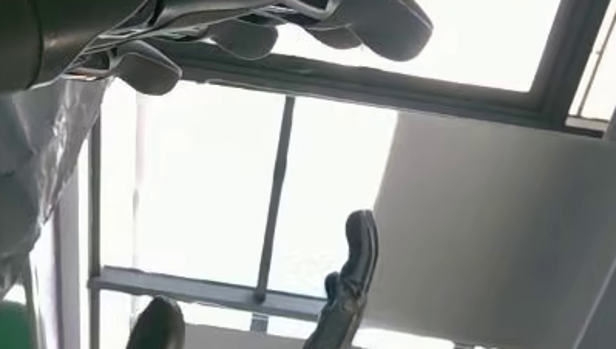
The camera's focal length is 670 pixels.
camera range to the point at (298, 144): 327 centimeters
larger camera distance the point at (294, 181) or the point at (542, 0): The point at (294, 181)
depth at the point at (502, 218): 314 centimeters
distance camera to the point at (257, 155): 329 centimeters
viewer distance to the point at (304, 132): 325 centimeters
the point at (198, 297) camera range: 355 centimeters
